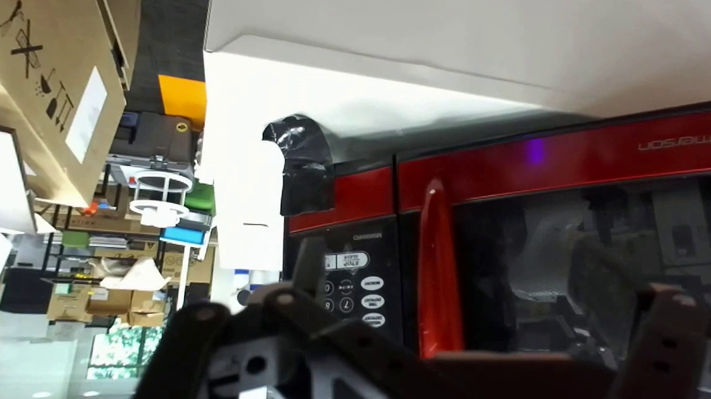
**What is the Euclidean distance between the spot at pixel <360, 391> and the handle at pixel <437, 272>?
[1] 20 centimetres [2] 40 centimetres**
1

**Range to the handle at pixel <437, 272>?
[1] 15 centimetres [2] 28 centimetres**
2

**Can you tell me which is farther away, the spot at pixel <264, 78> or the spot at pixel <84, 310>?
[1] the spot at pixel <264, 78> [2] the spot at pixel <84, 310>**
2

